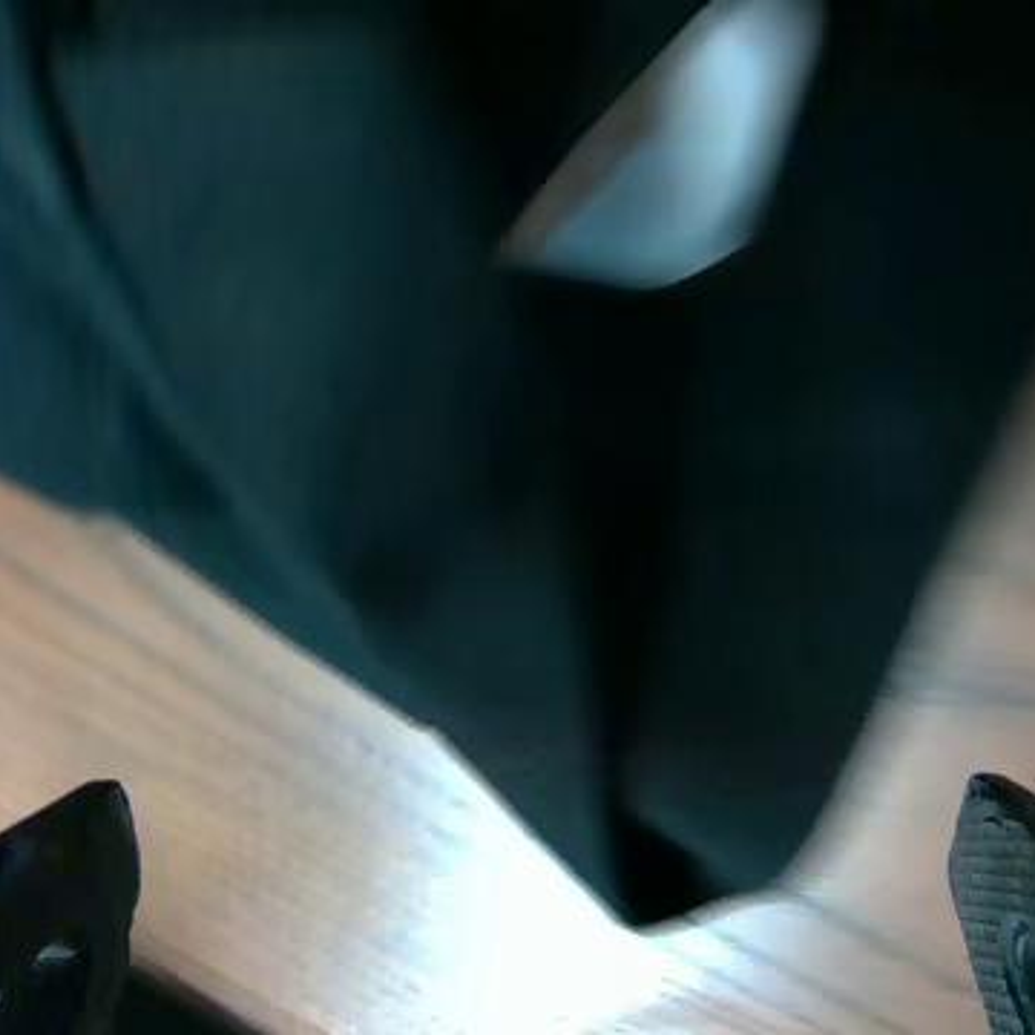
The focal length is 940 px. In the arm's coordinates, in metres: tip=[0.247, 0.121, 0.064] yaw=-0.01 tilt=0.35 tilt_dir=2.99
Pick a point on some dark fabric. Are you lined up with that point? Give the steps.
Dark fabric: pixel (576, 498)
Going straight down, the gripper lands at: (689, 564)
Error right in the picture ≈ -0.018 m
Error up in the picture ≈ 0.012 m
Picture right, in the arm's axes = (cos(yaw), sin(yaw)) = (cos(-0.01), sin(-0.01)) = (1.000, -0.010)
Picture up, in the arm's axes = (-sin(yaw), cos(yaw)) = (0.010, 1.000)
Move = error right * picture right + error up * picture up = -0.018 * (1.000, -0.010) + 0.012 * (0.010, 1.000) = (-0.018, 0.012) m
New position = tip + move = (0.247, 0.121) + (-0.018, 0.012) = (0.229, 0.133) m
Length of the move = sqrt((-0.018)^2 + 0.012^2) = 0.022 m
Lined up (within 0.02 m)? 0.022 >= 0.02, so no
